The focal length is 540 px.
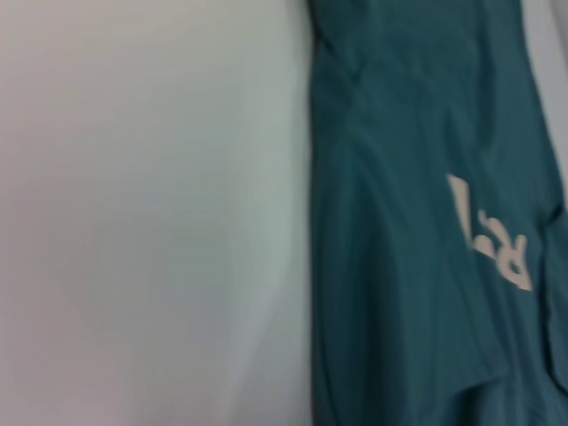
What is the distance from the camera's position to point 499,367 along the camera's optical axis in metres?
0.325

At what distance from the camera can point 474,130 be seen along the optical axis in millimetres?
448

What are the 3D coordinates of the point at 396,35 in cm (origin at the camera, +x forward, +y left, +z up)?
(36.7, -7.9, 12.2)

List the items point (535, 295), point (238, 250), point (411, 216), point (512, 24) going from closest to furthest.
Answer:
point (238, 250), point (411, 216), point (535, 295), point (512, 24)

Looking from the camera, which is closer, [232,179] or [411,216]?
[232,179]

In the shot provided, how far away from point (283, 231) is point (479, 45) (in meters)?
0.399

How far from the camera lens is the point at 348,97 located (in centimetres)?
28.9

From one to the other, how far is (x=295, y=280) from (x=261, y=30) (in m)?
0.121

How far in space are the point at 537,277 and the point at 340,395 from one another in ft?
0.995

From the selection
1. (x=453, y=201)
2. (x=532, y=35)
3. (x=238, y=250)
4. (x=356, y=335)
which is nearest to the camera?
(x=238, y=250)

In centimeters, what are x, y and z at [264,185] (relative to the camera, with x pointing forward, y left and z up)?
(23.4, 0.6, 1.3)

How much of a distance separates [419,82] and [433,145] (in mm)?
47

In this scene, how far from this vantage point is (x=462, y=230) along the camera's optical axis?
0.368m

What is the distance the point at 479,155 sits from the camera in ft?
1.425

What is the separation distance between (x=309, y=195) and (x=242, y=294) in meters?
0.072

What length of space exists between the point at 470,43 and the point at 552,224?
0.191m

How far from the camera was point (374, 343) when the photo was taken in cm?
25.3

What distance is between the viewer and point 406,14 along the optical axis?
39.5 centimetres

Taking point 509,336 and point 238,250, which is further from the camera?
point 509,336

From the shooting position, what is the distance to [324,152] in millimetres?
273

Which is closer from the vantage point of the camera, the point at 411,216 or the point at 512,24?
the point at 411,216

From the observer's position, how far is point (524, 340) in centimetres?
39.5

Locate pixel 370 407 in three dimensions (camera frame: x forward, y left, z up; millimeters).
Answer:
(245, -41, -86)
